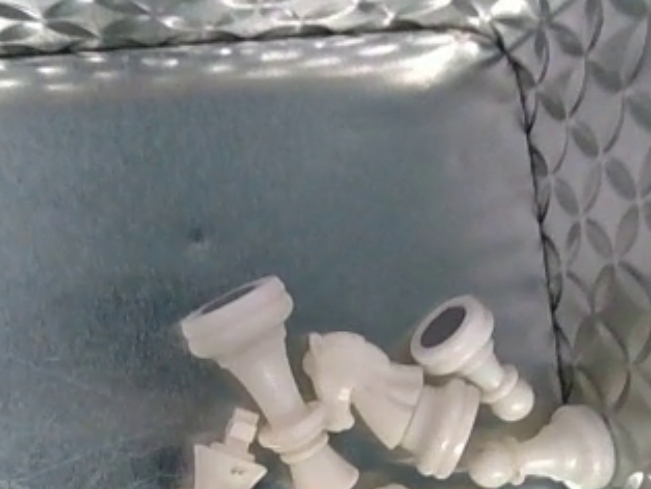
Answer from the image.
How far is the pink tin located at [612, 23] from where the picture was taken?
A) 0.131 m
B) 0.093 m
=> A)
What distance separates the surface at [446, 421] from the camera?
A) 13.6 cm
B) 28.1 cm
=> A)
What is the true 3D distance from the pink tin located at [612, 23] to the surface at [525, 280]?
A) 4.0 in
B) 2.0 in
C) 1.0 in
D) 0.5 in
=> B)
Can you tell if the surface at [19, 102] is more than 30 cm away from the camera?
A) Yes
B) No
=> B)
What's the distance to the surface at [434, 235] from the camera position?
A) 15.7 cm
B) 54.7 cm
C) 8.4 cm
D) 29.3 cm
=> A)
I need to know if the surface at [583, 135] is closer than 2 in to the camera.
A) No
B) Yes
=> A)
